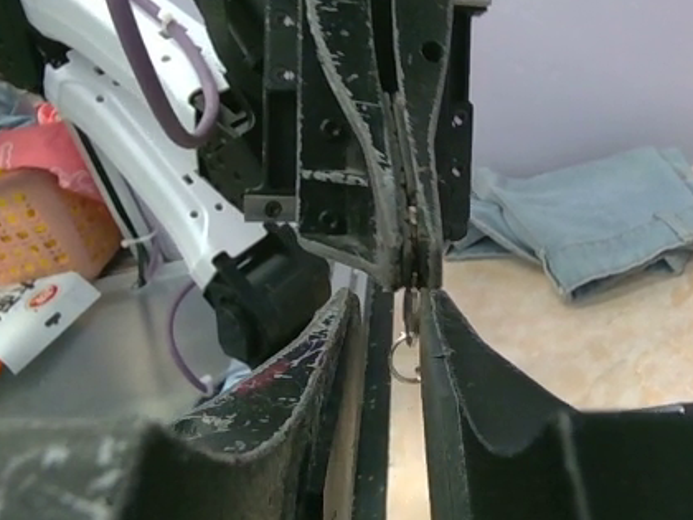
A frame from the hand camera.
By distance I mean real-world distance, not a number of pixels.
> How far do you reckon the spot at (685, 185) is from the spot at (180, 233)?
46.4 cm.
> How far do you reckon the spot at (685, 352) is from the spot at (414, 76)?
38.6 cm.
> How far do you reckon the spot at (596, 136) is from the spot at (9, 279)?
74.1 cm.
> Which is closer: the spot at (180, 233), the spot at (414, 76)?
The spot at (414, 76).
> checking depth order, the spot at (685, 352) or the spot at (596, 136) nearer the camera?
The spot at (685, 352).
